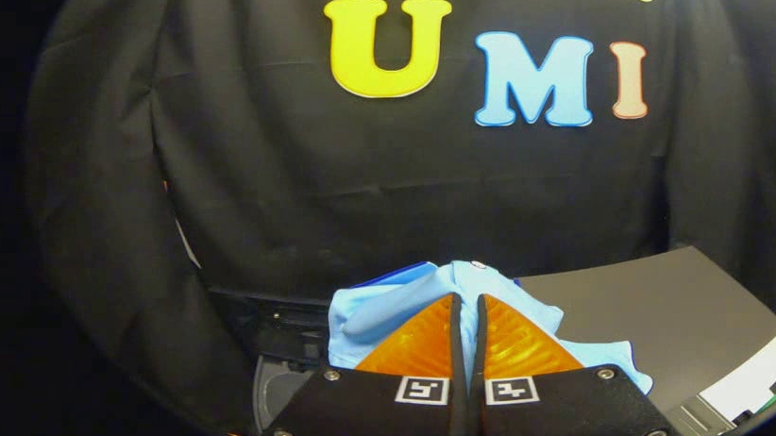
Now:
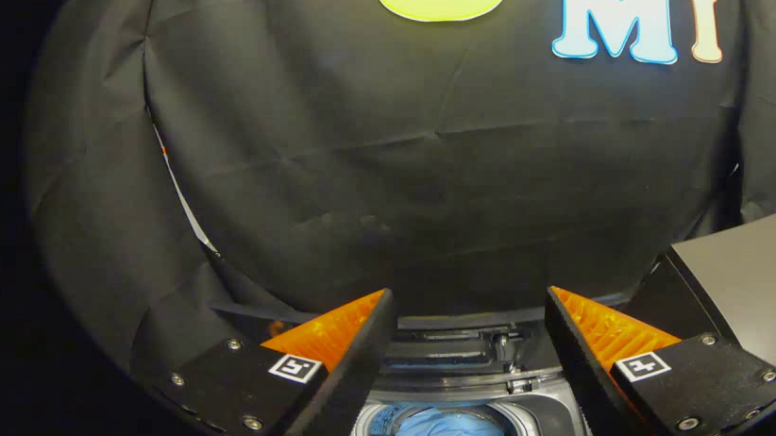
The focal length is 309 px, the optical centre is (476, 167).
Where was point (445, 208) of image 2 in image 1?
[386, 247]
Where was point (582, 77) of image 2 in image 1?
[502, 142]
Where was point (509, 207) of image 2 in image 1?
[440, 248]
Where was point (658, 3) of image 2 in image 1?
[575, 69]
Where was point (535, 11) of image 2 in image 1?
[463, 85]
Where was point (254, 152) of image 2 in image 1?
[237, 193]
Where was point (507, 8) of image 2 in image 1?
[439, 84]
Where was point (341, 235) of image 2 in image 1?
[302, 264]
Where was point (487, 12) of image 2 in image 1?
[420, 90]
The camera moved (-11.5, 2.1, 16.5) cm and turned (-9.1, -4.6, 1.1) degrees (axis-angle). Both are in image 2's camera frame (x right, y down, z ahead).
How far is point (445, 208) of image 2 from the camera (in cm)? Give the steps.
In image 1: (386, 247)
Lens distortion: too large to triangulate
Estimated depth: about 73.5 cm
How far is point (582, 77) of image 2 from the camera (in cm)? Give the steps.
In image 1: (502, 142)
Lens distortion: too large to triangulate
Estimated depth: about 68.3 cm
